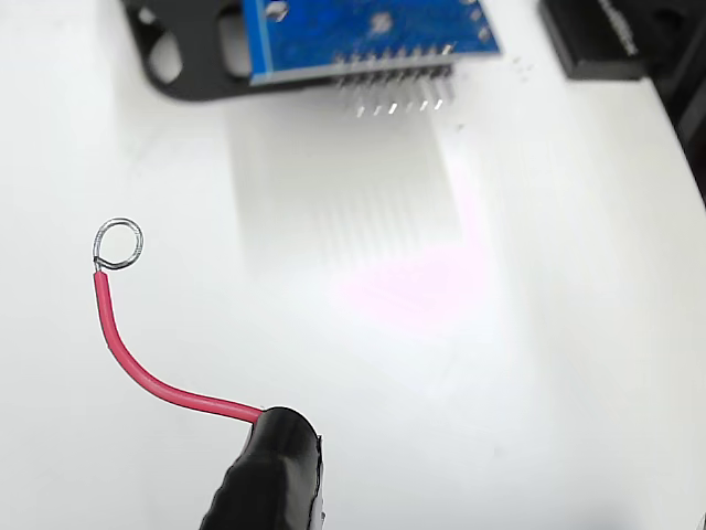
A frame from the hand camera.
> How long would a straight line from the spot at (641,335) to the spot at (687,89) be in cm? Roughly is fine. Answer in JSON.
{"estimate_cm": 12}
> Estimate how far the spot at (635,479) lies from the spot at (501,202) in the physical scene. [cm] Roughly is fine. Answer in JSON.
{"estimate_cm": 13}
> What's the camera's distance to the spot at (635,479) in cm? Roughly is fine. Answer in JSON.
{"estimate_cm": 27}
> Is the separation between the spot at (395,360) and the camera under 60 cm? Answer in JSON.
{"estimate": true}
> How far back from the lens is the spot at (641,335) in cm? Roughly is fine. Answer in JSON.
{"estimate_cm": 29}
> How far do you reckon the spot at (521,441) is from the spot at (24,384) in cm? Roughly is fine. Answer in JSON.
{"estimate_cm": 20}
> Camera-wise, the spot at (521,441) or the spot at (687,89), which is closer? Answer in JSON.
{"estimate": "spot at (521,441)"}
> depth of the spot at (24,384)
[cm] Roughly is fine. Answer in JSON.
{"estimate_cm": 27}
